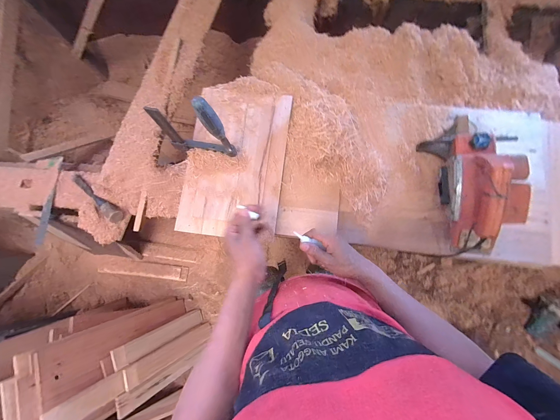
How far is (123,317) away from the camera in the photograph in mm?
1129

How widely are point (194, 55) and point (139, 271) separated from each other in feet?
3.962

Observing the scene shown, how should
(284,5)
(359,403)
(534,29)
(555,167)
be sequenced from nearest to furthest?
(359,403) < (555,167) < (284,5) < (534,29)

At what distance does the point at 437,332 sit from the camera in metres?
0.375

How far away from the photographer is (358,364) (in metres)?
0.233

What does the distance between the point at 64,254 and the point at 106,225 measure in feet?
3.429

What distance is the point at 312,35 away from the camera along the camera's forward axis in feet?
2.481

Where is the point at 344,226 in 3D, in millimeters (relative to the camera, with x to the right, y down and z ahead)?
(164, 42, 622)

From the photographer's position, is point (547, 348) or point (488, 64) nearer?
point (488, 64)

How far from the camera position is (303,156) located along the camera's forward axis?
2.060 ft

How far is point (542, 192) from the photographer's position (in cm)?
64.3

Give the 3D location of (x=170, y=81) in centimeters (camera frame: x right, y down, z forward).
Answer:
(-38.2, -44.9, 85.2)

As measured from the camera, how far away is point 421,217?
617mm

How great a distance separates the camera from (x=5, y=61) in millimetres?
1306

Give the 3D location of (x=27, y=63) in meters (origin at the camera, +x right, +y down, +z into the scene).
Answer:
(-1.894, -1.101, 1.833)

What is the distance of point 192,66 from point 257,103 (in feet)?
1.349

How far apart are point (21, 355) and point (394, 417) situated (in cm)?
120.4

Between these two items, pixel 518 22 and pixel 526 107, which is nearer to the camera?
pixel 526 107

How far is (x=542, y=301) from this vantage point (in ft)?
4.306

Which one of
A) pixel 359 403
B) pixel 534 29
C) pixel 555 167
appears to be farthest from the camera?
pixel 534 29

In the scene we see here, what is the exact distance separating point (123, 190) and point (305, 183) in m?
0.606

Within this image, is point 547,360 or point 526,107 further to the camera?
point 547,360

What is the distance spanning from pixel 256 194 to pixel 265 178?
0.046m
